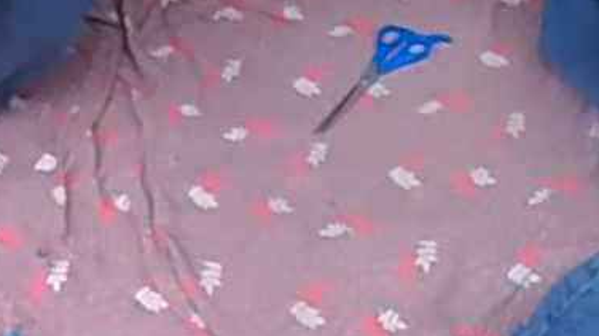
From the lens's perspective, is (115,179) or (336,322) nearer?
(336,322)

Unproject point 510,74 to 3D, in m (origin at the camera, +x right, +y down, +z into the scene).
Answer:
(0.198, -0.089, 0.997)

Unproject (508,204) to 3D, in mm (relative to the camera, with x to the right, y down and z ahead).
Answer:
(181, 31, 912)

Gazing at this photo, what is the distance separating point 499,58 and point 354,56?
14.3cm

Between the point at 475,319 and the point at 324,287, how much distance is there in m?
0.133

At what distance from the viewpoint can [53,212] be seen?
98.4 cm

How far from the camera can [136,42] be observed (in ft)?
3.643

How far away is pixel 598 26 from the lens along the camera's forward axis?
959 mm

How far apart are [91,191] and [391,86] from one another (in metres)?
0.293

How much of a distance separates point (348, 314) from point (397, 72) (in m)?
0.258

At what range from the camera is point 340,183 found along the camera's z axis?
37.79 inches

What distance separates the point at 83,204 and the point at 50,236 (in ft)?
0.136

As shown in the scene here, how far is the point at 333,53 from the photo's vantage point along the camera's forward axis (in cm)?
106.5

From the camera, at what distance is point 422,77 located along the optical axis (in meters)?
1.017

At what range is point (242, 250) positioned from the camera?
0.933 m

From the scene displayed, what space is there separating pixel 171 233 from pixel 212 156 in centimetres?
9.2

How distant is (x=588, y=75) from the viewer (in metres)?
0.964

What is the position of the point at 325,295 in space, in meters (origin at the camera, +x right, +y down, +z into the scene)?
(0.022, 0.109, 0.907)

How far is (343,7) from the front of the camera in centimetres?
110.0
